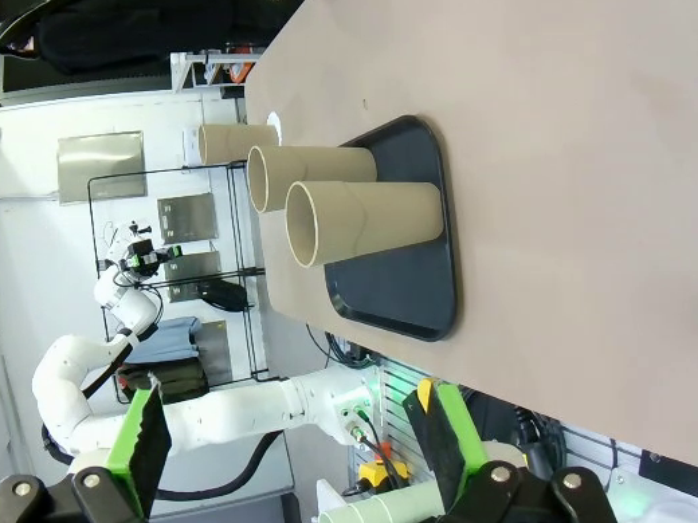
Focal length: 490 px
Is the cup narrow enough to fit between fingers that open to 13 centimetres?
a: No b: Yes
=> b
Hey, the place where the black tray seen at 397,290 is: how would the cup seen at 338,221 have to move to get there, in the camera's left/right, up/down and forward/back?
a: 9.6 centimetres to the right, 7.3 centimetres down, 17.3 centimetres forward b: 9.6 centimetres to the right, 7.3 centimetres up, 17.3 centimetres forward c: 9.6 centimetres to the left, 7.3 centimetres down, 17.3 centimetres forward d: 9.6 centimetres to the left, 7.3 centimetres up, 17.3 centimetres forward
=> a
